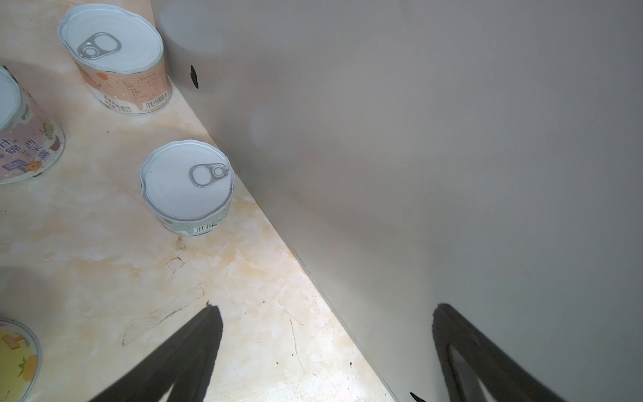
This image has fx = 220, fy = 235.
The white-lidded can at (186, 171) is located 17.9 centimeters from the end effector's fingertips.
